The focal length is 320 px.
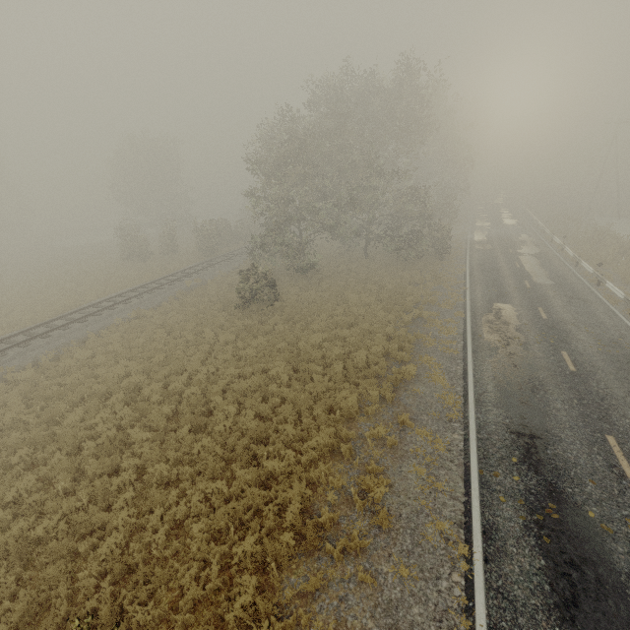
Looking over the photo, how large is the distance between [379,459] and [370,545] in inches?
96.9

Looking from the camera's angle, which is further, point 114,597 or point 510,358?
point 510,358

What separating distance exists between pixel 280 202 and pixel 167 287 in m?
11.1

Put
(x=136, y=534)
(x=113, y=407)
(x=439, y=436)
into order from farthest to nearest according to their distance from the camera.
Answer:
(x=113, y=407), (x=439, y=436), (x=136, y=534)

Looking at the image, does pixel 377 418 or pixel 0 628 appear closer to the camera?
pixel 0 628

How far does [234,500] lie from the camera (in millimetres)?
8203

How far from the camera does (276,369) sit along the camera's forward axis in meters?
13.2

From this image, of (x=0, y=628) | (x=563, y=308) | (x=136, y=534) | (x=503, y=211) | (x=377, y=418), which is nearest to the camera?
(x=0, y=628)

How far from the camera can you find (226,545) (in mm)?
7312

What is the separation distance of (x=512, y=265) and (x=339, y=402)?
71.2 ft

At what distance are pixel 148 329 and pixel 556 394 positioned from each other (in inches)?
772

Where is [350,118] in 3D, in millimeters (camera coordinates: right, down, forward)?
(2508, -13706, 21984)

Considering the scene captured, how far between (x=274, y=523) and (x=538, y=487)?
6724 millimetres

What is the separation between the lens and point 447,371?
13.2m

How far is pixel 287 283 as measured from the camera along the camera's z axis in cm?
2372

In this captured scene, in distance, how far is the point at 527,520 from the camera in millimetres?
7289

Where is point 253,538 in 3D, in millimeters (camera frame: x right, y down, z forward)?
(-1387, 5049, 7102)

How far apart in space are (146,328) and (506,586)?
1904cm

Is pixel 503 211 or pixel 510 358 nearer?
pixel 510 358
